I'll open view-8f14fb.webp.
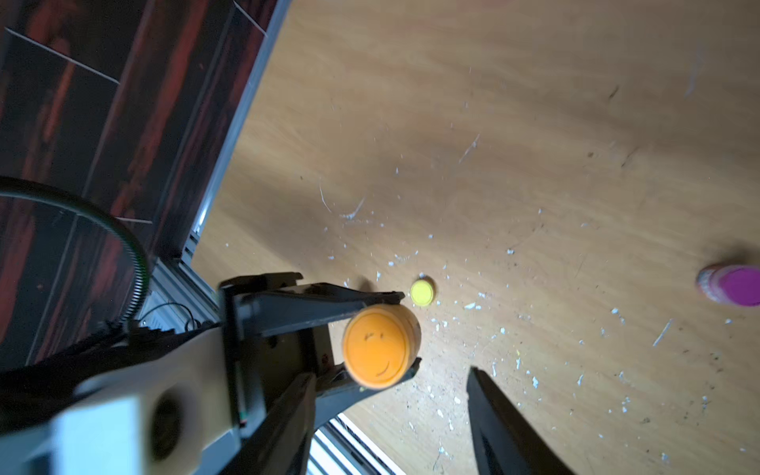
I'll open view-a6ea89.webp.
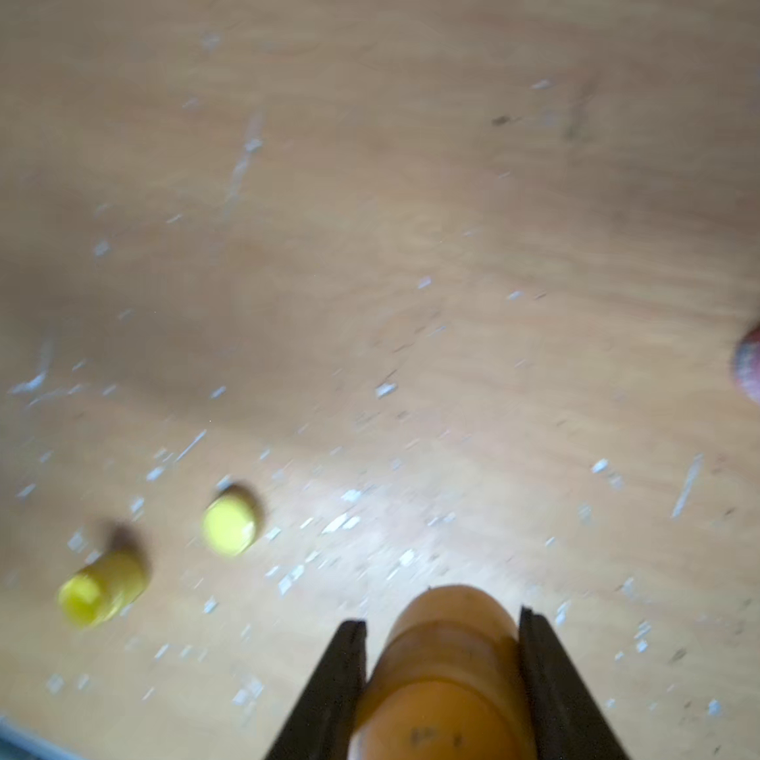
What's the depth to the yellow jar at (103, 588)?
I'd say 10.4 in.
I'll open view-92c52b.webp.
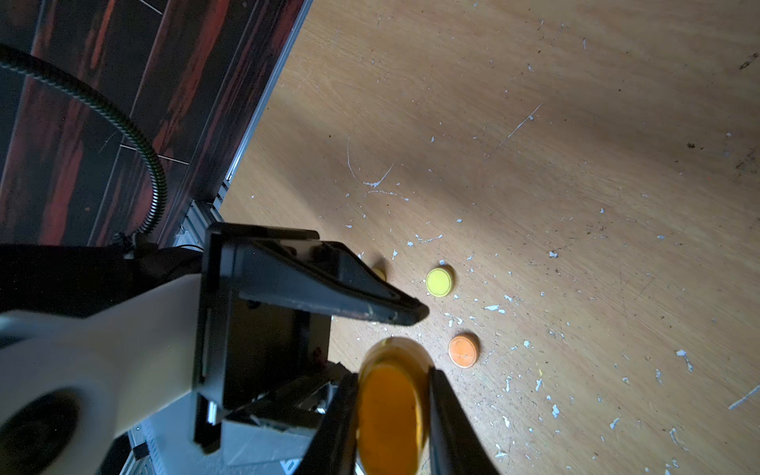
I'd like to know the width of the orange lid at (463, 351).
Around 1.3 in across.
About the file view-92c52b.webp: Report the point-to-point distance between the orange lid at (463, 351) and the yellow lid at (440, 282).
I'd say 3.0 in.
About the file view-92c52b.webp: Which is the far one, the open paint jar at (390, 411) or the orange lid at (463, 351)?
The orange lid is the farther one.
